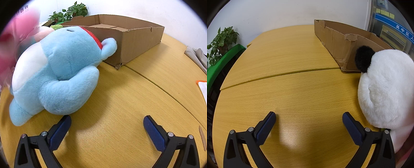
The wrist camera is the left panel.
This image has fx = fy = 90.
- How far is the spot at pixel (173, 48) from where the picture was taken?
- 29.3 cm.
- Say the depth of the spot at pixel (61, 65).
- 8.9 cm.
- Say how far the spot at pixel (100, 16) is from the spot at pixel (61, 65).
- 60.8 cm.
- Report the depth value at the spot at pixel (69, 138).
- 9.2 cm.
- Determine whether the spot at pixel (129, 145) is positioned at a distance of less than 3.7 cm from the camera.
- No.
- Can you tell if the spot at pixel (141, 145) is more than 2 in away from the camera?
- Yes.
